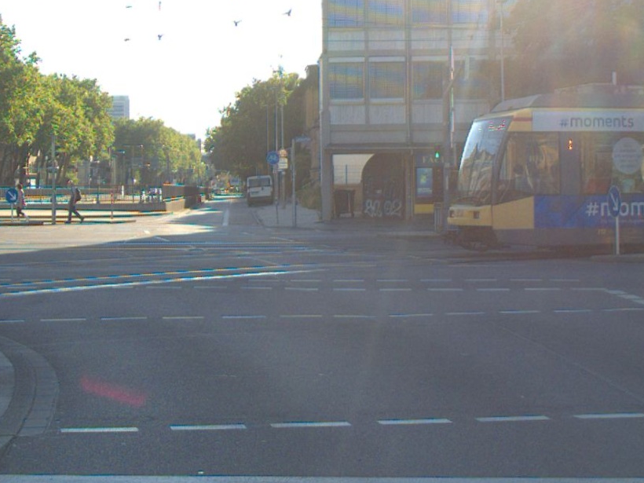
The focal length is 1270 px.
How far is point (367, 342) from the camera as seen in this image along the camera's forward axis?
12.4 m

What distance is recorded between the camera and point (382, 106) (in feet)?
181

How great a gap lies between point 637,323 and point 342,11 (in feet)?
138

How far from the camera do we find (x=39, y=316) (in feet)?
48.7

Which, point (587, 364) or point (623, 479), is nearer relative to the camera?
point (623, 479)

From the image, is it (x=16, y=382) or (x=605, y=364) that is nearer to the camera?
(x=16, y=382)

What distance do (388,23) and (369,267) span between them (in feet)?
107

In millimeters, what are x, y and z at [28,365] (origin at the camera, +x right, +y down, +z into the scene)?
(-2487, 1003, 10680)

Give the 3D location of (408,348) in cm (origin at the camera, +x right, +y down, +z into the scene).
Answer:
(82, 96, 1221)

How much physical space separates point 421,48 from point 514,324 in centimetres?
4180

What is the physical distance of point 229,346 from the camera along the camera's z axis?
39.5 feet

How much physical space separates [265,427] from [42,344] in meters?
4.69

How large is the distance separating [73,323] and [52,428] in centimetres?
619

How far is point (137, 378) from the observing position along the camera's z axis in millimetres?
10031

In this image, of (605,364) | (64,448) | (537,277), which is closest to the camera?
(64,448)

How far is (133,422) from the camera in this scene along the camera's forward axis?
8.22 meters

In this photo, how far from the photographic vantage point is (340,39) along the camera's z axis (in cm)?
5517

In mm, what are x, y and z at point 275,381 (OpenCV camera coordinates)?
(-371, 1052, 10098)

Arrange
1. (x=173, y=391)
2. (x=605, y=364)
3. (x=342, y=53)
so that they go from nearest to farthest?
(x=173, y=391) < (x=605, y=364) < (x=342, y=53)

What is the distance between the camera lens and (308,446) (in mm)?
7571

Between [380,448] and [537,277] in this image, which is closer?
[380,448]

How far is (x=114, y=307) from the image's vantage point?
1586cm

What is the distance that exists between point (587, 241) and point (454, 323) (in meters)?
12.8
